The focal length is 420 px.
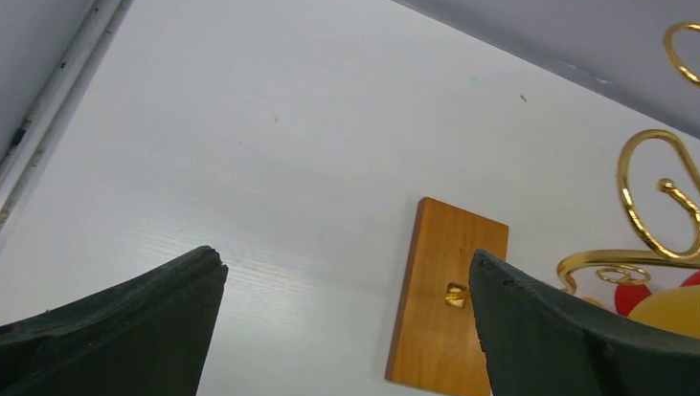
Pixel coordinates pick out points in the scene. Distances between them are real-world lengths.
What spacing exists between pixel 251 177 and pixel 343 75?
7.25 inches

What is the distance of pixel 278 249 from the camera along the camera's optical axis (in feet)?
1.48

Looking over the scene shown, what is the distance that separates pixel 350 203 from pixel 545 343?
0.41 meters

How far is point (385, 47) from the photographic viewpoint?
0.57m

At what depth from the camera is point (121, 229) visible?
1.348ft

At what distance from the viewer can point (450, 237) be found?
49.3cm

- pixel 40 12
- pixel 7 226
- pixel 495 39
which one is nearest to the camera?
pixel 7 226

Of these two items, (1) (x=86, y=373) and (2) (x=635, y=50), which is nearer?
(1) (x=86, y=373)

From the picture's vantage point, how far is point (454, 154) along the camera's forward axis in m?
0.55

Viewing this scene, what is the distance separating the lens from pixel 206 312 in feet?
0.44

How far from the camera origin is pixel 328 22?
21.89 inches

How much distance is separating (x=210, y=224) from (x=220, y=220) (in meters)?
0.01

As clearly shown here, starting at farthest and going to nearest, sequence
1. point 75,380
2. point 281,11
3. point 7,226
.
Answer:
point 281,11
point 7,226
point 75,380

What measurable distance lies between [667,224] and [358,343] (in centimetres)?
54.1

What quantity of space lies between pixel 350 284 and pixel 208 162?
20.6 centimetres

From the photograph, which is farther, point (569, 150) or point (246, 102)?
point (569, 150)

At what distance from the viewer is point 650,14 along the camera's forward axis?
1.811 ft

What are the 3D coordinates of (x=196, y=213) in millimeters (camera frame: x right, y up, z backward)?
(-160, -17, -436)

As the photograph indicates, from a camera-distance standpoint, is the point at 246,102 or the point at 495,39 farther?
the point at 495,39

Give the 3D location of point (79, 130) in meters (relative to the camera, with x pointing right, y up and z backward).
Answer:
(-0.275, 0.069, -0.426)

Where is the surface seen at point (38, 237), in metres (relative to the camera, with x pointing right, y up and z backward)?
(-0.291, -0.037, -0.389)

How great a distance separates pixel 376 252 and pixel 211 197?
19.4 centimetres

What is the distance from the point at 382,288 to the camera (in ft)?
1.55
